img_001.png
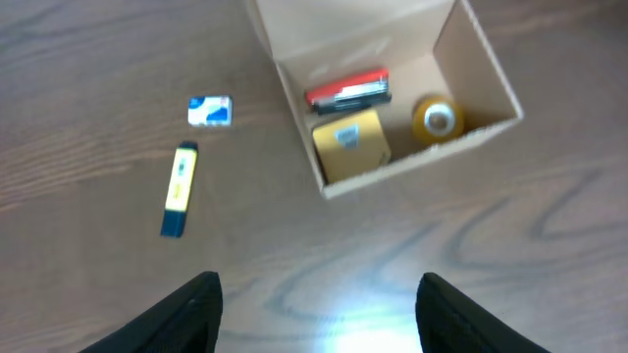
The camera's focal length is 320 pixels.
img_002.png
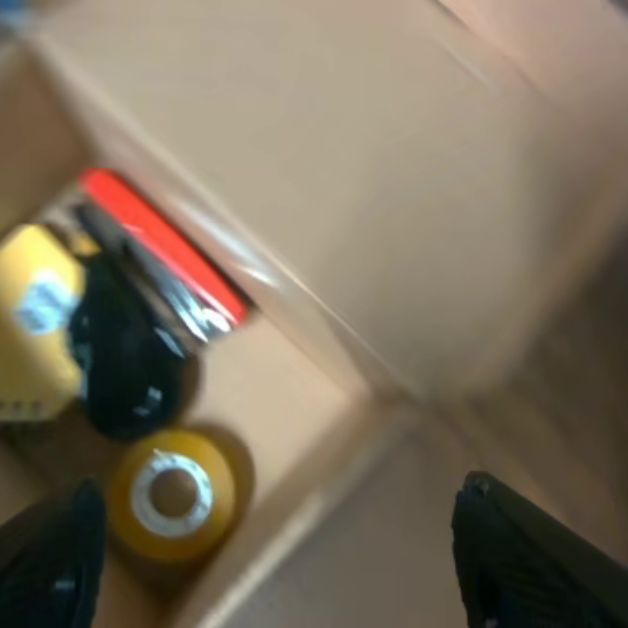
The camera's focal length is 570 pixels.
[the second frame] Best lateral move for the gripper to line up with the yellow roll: left.
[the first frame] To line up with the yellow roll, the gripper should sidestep right.
